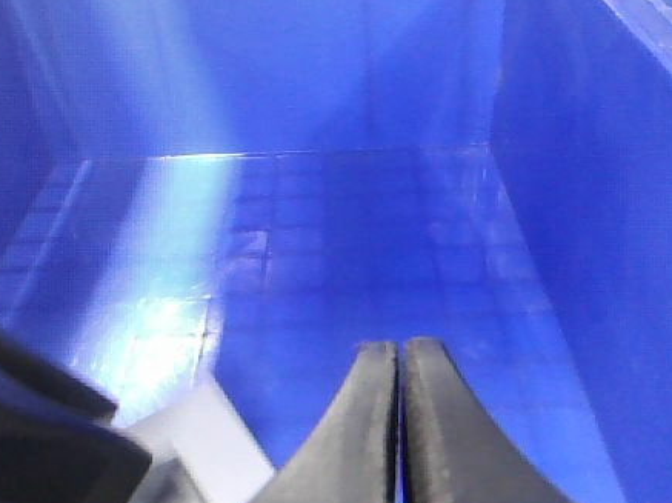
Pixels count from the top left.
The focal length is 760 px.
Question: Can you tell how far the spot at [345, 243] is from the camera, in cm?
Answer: 45.6 centimeters

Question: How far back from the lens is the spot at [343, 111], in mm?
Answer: 526 millimeters

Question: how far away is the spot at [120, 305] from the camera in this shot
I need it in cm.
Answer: 42.3 centimeters

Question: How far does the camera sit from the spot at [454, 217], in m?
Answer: 0.470 meters

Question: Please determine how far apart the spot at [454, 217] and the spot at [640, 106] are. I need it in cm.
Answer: 20.5 centimeters

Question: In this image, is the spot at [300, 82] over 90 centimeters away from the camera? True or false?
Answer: False

